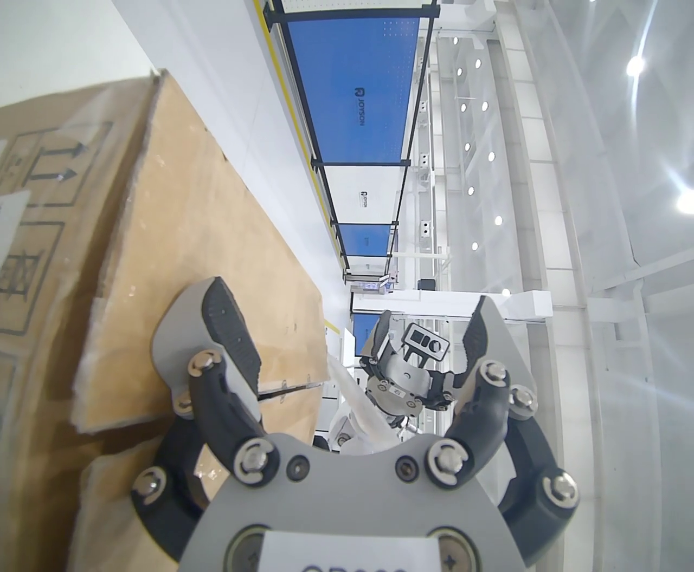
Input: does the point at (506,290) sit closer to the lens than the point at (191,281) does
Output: No.
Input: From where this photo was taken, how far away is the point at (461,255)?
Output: 648 cm.
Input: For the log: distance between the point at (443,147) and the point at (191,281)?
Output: 787 cm.
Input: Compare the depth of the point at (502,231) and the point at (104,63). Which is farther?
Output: The point at (502,231).
